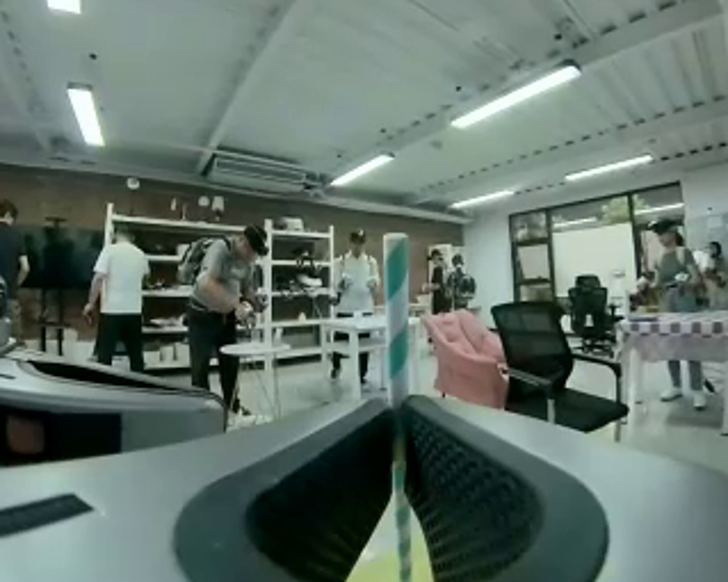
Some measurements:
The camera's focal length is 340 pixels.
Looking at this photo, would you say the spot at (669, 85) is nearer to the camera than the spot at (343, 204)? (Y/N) Y.
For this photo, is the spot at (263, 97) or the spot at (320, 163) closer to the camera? The spot at (263, 97).
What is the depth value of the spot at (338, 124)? Approximately 3.51m.
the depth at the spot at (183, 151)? Approximately 3.98m.
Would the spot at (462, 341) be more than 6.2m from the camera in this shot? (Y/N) N.
